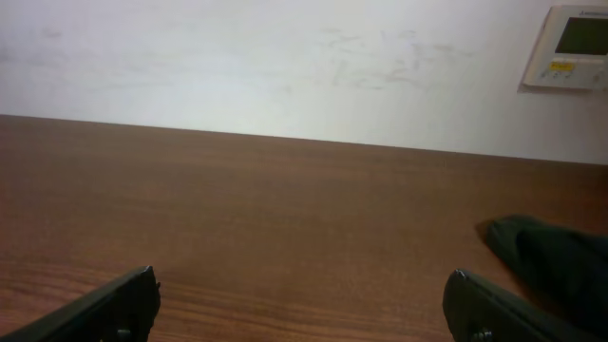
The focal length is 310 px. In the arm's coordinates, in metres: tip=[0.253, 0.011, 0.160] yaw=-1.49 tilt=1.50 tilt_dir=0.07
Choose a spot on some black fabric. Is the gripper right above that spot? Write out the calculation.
Black fabric: at (556, 256)
Spot straight below the gripper: below the picture
Gap right in the picture ≈ 0.264 m
Gap up in the picture ≈ 0.163 m
Picture right, in the arm's axes = (cos(yaw), sin(yaw)) = (cos(-1.49), sin(-1.49)) = (0.081, -0.997)
Picture up, in the arm's axes = (-sin(yaw), cos(yaw)) = (0.997, 0.081)
Move = gap right × picture right + gap up × picture up = 0.264 × (0.081, -0.997) + 0.163 × (0.997, 0.081) = (0.184, -0.250) m
New position = tip + move = (0.253, 0.011) + (0.184, -0.250) = (0.437, -0.239) m
Length of the move = √(0.184² + (-0.250)²) = 0.310 m
Lined up (within 0.02 m)? 0.310 ≥ 0.02, so no
